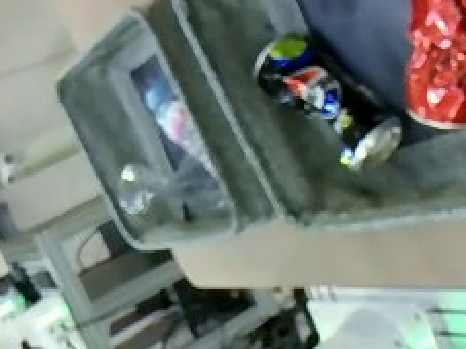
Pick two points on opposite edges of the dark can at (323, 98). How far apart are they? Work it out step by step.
True size ≈ 11.9 cm
Endpoints: (268, 48), (388, 157)
Apparent size = √((388 - 268)² + (157 - 48)²) = 162 px
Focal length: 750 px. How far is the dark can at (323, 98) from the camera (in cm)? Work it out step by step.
Distance from the camera = focal length × true size / apparent size = 750 × 11.9 / 162 = 55.1 cm
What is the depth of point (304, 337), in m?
2.817
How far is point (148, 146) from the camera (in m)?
0.888
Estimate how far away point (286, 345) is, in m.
2.881
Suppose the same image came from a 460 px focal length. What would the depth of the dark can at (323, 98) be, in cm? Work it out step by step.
Distance from the camera = focal length × true size / apparent size = 460 × 11.9 / 162 = 33.8 cm
